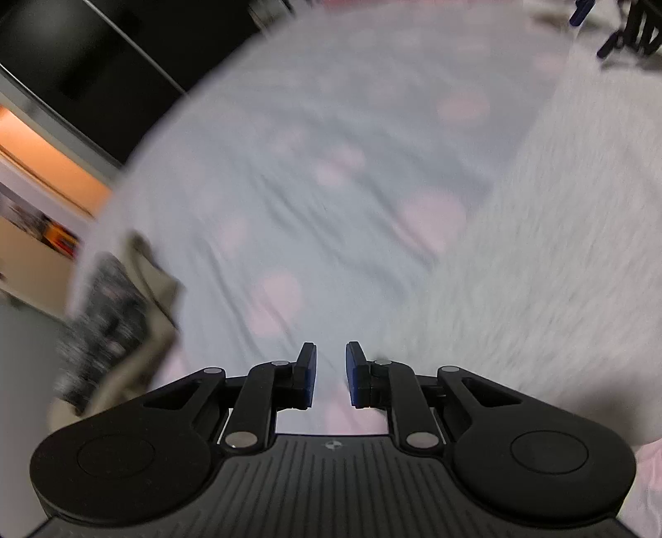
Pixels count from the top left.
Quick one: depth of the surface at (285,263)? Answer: 33.7 cm
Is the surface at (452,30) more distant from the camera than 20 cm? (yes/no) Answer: yes
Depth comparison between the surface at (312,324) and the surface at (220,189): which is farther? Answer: the surface at (220,189)
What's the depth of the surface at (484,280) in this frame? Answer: 22.8 cm
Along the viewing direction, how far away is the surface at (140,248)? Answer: 49.0 cm
